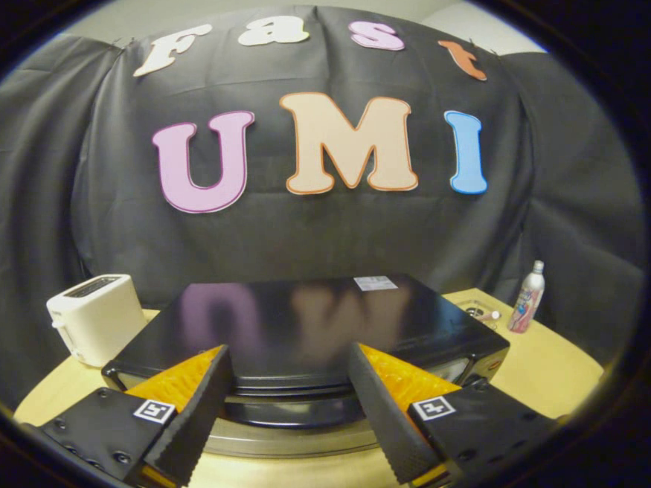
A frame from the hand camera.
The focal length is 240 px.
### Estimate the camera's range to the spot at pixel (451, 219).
I'd estimate 66.6cm.

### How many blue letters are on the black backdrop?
Just one.

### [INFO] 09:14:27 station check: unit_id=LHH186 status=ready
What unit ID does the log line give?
The log line gives the unit ID as LHH186.

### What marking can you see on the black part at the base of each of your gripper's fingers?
Each one has a square black-and-white tag, like a printed marker.

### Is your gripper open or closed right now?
My gripper is open, with a wide gap between its two fingers.

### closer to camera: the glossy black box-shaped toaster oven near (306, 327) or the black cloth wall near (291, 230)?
The nearer one is the glossy black box-shaped toaster oven.

